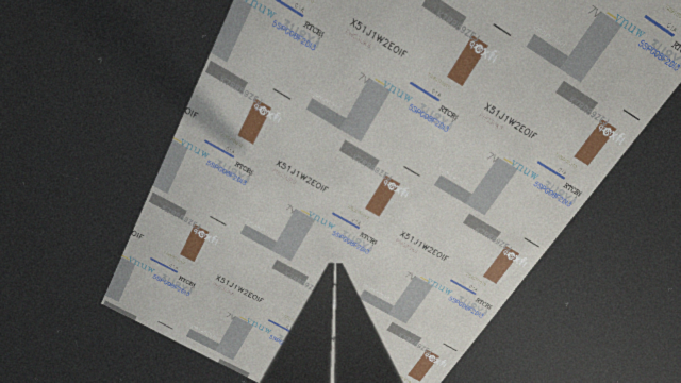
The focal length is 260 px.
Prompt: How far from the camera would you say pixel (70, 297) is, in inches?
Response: Around 6.5 inches

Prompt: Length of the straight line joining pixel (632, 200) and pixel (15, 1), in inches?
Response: Around 13.2 inches

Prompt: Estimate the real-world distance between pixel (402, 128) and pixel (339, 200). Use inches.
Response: Around 2.0 inches

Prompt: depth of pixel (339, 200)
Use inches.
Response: Around 5.8 inches

